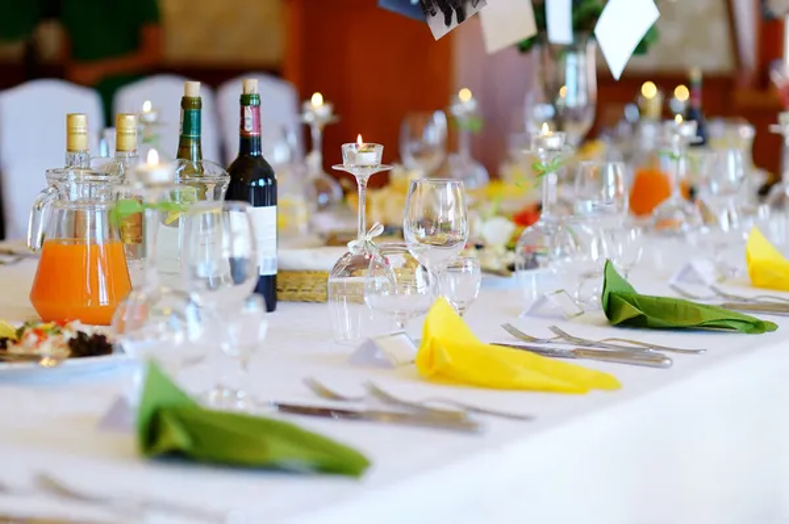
Which of the knife at (382,418) and the point at (384,317) is at the greater distance from the camera? The point at (384,317).
Which of the green folded napkin at (232,435) and the yellow folded napkin at (493,361) is at the greater distance from the camera? The yellow folded napkin.
Which of the wine glass at (221,277) and the wine bottle with label at (255,189) is at the greater distance from the camera? The wine bottle with label.
Which of the point at (391,367) and the point at (566,304) is at the greater distance from the camera? The point at (566,304).
Give the 3D distance separating the point at (391,367) and the knife at (382,418). [meters] 0.25 m.
Calculate the distance from the wine glass at (221,277) to the green folded napkin at (232,435). [meters] 0.21 m.
How far is the point at (701,449) from me, looking through this camera? [meters] 2.16 m.
